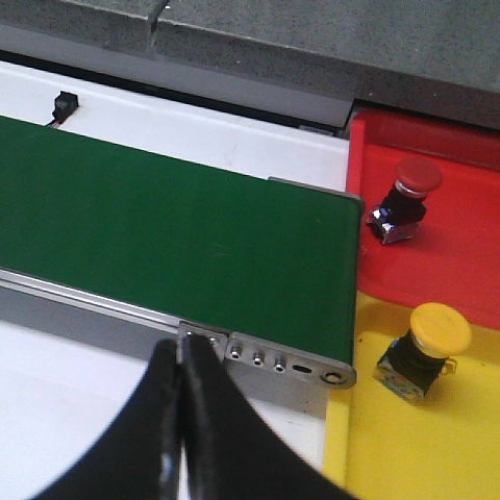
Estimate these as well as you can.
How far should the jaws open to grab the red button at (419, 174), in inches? About 1.4 inches.
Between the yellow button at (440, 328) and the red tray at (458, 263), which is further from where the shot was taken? The red tray.
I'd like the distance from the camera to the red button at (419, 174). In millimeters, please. About 426 millimeters.
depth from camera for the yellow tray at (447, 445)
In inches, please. About 14.1 inches.
